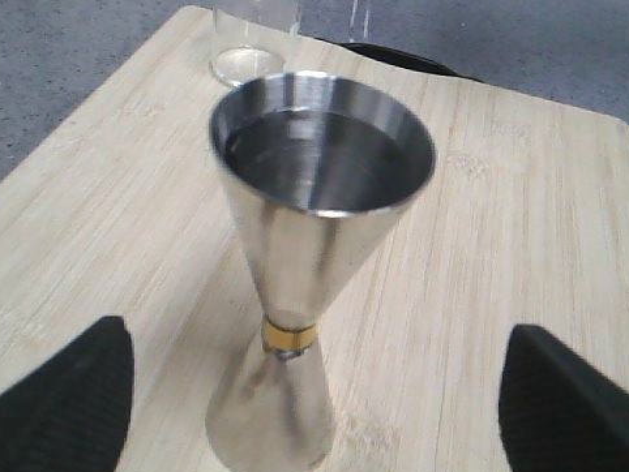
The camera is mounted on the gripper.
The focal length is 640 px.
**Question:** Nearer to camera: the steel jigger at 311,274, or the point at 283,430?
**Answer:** I'd say the steel jigger at 311,274.

